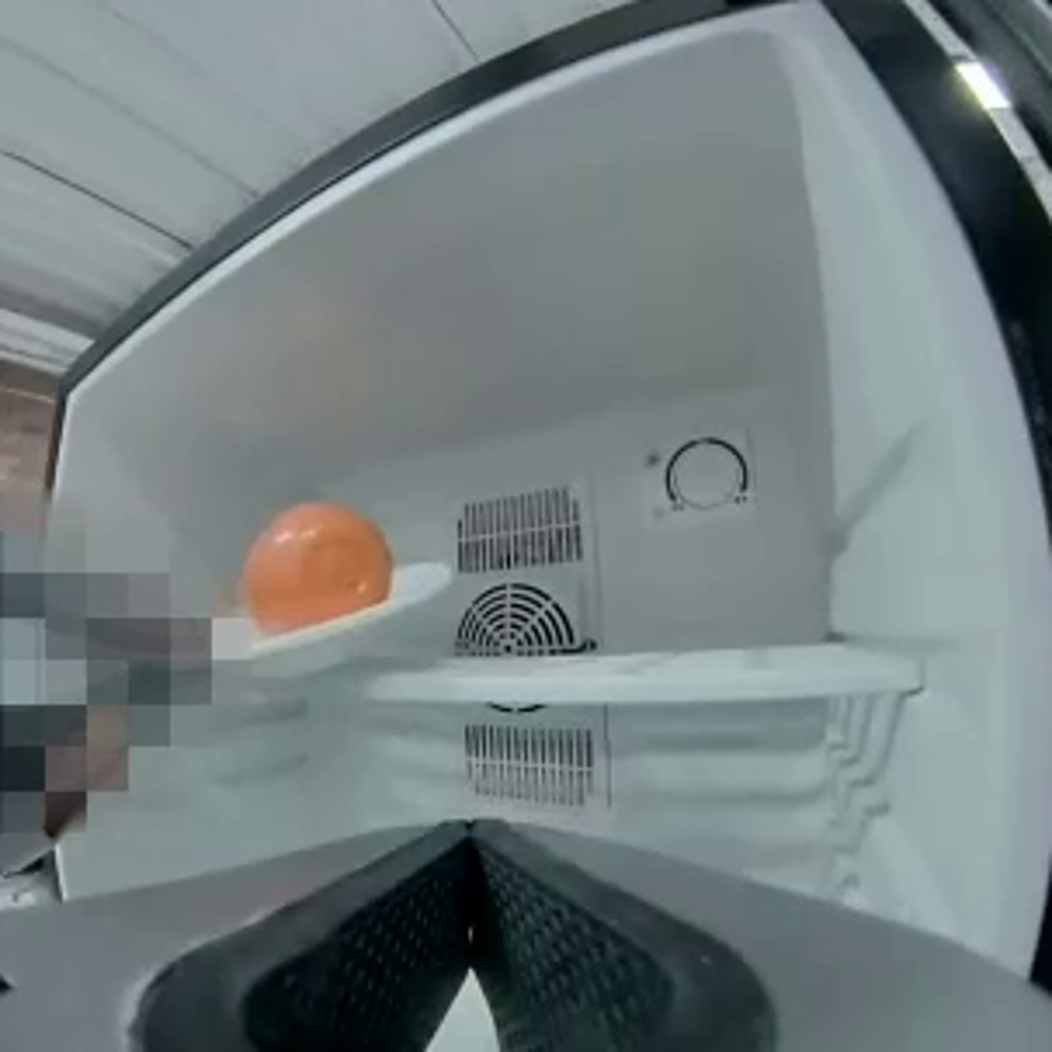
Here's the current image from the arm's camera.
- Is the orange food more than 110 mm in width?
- no
